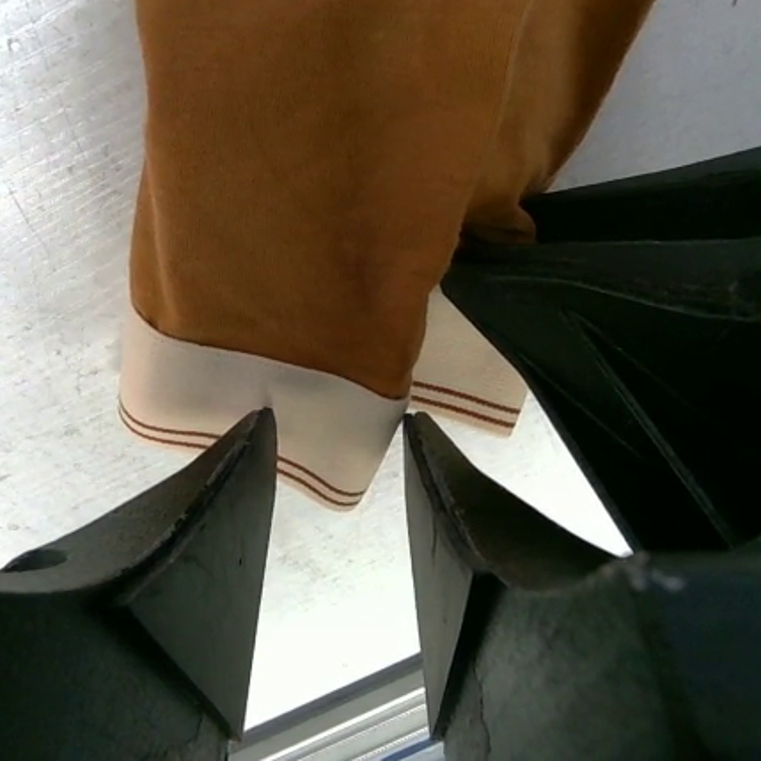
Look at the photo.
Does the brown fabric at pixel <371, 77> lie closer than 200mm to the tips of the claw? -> yes
